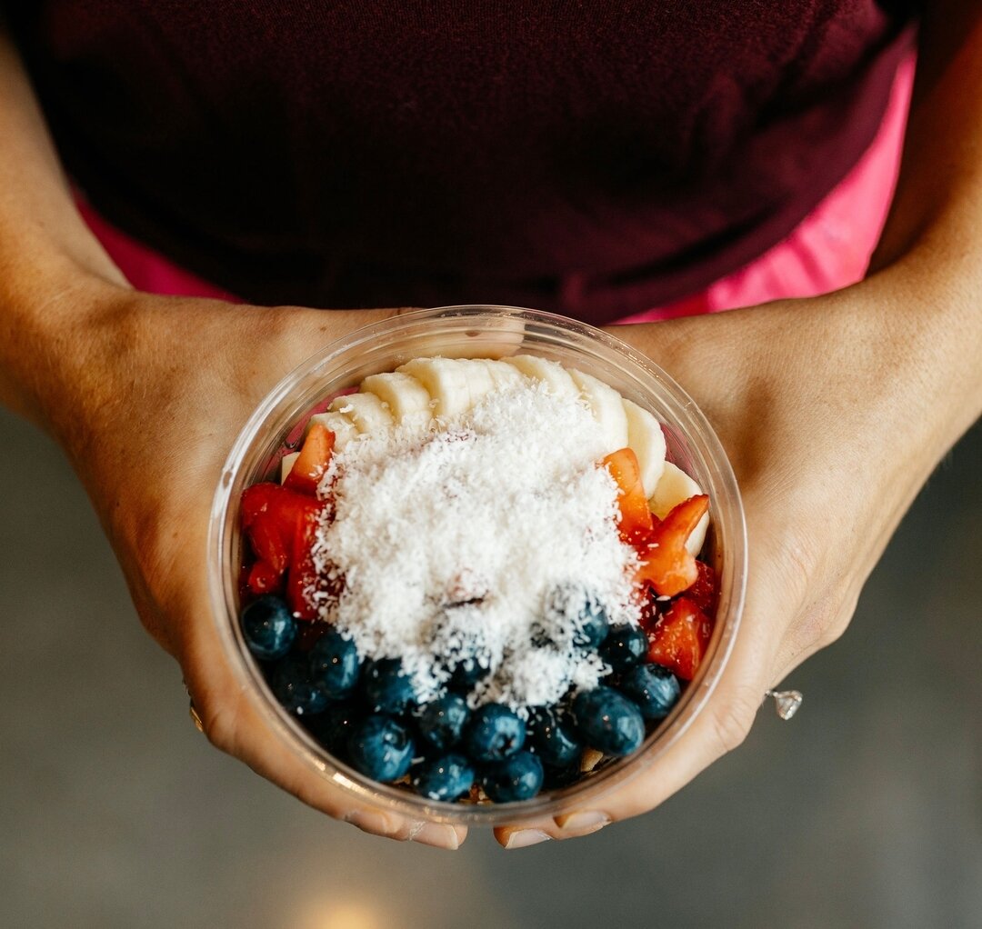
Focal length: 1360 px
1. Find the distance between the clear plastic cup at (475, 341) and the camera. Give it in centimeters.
33.1 cm from the camera.
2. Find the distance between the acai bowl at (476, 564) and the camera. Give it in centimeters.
28.2 cm from the camera.
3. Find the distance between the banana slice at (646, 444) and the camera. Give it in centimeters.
31.7 cm from the camera.
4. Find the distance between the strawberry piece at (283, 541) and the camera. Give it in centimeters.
29.7 cm from the camera.
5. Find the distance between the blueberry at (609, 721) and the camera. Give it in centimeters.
27.9 cm from the camera.
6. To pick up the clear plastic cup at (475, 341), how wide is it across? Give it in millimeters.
Around 120 mm across.
